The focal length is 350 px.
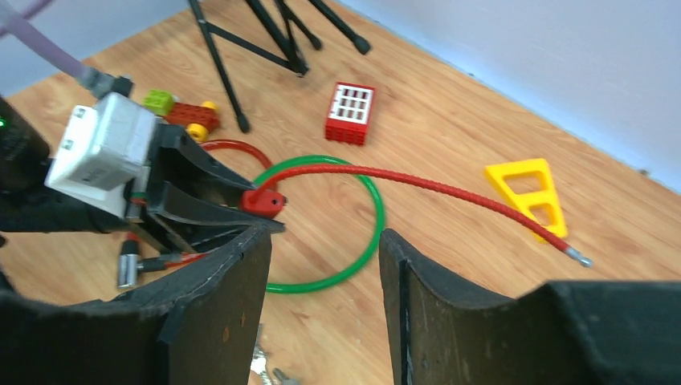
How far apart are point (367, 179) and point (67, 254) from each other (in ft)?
1.297

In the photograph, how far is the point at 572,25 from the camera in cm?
48.3

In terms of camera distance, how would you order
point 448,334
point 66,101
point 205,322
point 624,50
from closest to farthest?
point 448,334
point 205,322
point 624,50
point 66,101

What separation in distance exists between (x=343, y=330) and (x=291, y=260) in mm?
105

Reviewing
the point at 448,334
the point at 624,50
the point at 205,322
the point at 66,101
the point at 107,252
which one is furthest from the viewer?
the point at 66,101

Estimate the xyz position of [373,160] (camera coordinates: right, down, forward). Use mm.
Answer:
(54, -46, 517)

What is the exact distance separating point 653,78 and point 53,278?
0.807 m

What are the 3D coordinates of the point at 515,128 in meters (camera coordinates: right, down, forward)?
(0.291, -0.101, 0.560)

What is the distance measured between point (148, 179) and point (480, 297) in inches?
8.47

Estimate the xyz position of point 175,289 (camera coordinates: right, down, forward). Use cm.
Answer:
(-3.7, 2.3, 7.9)

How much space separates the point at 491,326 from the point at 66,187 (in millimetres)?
214

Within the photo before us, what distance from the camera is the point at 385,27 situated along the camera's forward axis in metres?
0.697

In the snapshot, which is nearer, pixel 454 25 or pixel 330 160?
pixel 330 160

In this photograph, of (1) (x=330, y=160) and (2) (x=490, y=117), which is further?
(2) (x=490, y=117)

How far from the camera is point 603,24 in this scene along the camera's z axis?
458 mm

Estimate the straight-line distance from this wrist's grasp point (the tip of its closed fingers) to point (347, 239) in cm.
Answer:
30.4

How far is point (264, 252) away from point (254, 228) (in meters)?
0.011

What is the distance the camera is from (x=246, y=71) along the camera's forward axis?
60.4cm

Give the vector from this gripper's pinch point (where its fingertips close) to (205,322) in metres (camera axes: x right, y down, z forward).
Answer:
(-0.025, 0.013, -0.068)

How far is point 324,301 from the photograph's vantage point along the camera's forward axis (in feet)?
1.337

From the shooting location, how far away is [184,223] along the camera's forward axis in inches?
10.00

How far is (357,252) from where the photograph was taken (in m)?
0.441

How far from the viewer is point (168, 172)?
0.245 metres

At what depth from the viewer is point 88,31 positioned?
2.079ft

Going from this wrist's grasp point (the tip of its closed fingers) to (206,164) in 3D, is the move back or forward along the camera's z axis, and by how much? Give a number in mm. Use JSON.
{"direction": "forward", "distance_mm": 114}

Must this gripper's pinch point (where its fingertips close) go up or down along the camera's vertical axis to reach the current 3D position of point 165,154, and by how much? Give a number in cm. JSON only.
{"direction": "up", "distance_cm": 4.3}

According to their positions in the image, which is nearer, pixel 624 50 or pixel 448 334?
pixel 448 334
